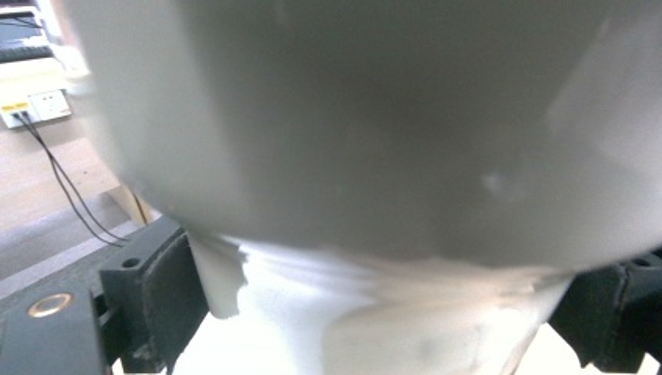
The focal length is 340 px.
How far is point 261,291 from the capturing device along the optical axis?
0.066m

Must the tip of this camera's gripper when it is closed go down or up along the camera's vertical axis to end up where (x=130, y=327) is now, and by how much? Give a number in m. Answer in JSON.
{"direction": "down", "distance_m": 0.020}

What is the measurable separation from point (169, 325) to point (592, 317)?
8.8 cm

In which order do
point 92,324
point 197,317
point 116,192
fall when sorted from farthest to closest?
point 116,192, point 197,317, point 92,324

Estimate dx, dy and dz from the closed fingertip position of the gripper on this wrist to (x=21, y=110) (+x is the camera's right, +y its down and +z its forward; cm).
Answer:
(-98.8, -25.3, 94.8)

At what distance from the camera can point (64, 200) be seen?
1282 mm

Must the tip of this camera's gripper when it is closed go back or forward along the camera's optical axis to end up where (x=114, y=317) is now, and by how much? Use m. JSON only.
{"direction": "back", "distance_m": 0.049}

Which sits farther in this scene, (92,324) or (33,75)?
(33,75)

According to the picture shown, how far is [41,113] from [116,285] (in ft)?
4.611

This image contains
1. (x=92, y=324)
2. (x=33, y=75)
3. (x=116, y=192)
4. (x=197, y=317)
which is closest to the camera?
(x=92, y=324)

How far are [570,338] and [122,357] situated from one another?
0.312ft

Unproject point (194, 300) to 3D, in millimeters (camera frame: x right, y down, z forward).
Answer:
(-32, 27, 79)

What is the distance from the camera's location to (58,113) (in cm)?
114.0

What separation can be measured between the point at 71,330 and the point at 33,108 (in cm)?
140.8

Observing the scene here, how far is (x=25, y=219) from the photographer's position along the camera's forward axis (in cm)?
121.6

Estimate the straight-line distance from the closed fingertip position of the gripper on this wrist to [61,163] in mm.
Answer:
1488

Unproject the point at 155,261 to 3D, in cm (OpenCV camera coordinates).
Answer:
(-3.5, 1.5, 6.8)

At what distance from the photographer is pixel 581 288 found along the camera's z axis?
0.070 meters

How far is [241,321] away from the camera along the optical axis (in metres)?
0.074

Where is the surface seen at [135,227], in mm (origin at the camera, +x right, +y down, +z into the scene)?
(-935, 188, 1607)

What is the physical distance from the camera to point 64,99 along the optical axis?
1.140 m

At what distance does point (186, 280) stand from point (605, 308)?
0.087m

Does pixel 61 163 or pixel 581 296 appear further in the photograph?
pixel 61 163

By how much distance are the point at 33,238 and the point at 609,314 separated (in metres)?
1.916

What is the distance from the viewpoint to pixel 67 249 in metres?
1.439

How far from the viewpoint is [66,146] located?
1.207 m
